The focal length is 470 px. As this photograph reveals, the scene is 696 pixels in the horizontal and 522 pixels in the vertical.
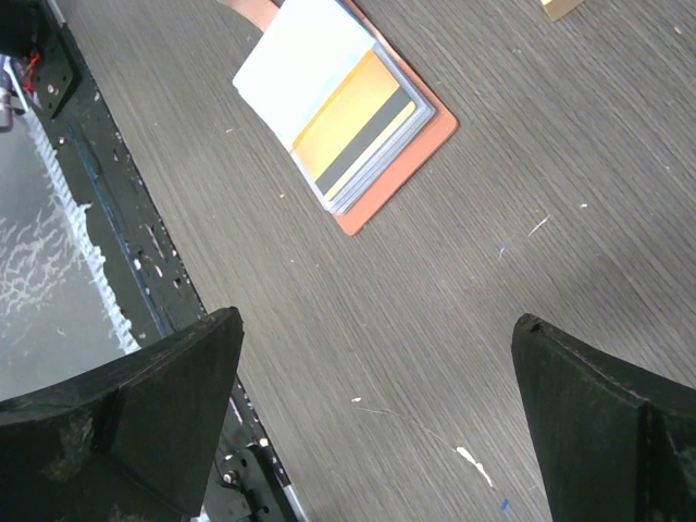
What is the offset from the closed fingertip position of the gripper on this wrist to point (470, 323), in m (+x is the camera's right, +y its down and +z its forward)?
(0.065, 0.017, 0.128)

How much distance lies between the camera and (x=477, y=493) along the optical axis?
278 millimetres

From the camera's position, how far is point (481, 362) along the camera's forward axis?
27.4cm

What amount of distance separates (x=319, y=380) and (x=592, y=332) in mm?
191

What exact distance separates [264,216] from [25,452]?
313 millimetres

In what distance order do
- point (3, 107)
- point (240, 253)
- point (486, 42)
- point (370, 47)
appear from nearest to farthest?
1. point (486, 42)
2. point (370, 47)
3. point (240, 253)
4. point (3, 107)

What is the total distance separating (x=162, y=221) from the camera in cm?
44.7

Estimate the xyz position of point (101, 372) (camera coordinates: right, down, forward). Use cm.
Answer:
(-5.0, 2.3, 9.9)

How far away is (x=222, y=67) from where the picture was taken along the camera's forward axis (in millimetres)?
389

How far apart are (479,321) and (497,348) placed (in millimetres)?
19

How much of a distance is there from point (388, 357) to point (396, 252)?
0.229ft

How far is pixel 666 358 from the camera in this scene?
21.8 cm

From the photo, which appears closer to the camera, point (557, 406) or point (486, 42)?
point (557, 406)

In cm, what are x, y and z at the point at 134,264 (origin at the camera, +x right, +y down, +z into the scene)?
(-20.5, 0.4, 47.0)

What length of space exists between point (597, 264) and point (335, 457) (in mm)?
224

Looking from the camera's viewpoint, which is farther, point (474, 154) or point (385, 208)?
point (385, 208)

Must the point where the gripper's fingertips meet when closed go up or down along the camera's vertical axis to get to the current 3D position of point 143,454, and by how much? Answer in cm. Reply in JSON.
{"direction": "down", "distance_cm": 1.7}

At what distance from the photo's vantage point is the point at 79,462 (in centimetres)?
7.4

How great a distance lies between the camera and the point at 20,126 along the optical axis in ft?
1.921

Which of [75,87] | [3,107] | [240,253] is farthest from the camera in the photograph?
[3,107]

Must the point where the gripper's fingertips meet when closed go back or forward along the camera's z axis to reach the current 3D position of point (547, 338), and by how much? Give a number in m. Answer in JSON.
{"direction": "back", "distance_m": 0.033}

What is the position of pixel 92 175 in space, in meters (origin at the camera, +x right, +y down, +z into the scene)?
(-0.260, -0.088, 0.502)

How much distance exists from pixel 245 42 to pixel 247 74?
0.047 metres

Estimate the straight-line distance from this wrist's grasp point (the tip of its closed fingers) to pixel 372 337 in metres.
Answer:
0.171

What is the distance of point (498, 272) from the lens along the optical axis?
265mm

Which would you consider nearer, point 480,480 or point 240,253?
point 480,480

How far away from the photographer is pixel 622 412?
3.06 inches
